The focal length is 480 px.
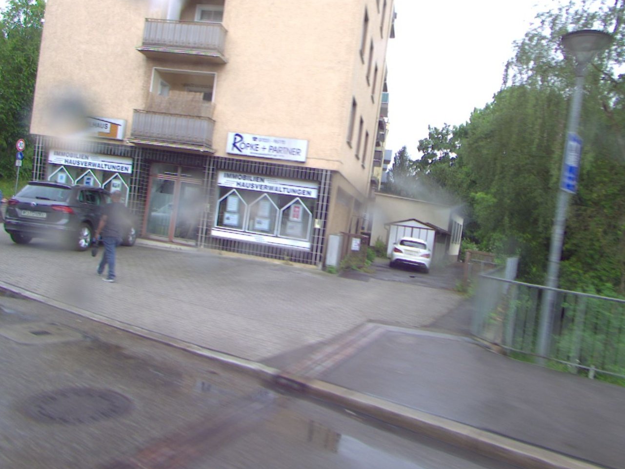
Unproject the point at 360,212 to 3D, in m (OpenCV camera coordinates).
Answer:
(2.35, -1.05, 23.77)

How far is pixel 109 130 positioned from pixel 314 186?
7205mm

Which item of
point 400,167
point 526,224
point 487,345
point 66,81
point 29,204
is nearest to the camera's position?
point 487,345

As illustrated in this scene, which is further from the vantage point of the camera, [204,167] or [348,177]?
[348,177]

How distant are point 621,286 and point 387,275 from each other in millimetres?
9018

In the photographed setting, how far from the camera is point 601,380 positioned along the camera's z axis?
61.4ft

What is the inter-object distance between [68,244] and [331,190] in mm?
7492

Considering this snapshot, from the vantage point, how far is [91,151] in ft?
54.2

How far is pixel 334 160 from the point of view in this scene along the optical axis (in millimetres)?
14852

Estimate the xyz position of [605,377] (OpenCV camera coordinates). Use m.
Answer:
(11.43, 5.38, 18.73)

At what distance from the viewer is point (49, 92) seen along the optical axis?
55.2ft

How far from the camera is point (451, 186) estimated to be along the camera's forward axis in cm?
5332

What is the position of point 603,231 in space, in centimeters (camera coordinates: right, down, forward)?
(1112, -12, 1835)

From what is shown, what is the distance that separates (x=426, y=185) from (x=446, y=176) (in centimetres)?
235

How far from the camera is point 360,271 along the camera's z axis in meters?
17.0

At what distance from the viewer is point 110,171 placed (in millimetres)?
16623

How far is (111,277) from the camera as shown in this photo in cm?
880

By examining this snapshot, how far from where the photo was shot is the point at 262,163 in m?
15.3

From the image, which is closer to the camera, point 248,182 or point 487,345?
point 487,345

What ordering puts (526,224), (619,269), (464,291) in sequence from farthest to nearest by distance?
(526,224) → (619,269) → (464,291)

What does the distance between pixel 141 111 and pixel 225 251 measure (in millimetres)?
5337

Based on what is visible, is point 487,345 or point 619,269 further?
point 619,269

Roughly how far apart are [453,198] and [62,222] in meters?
47.4
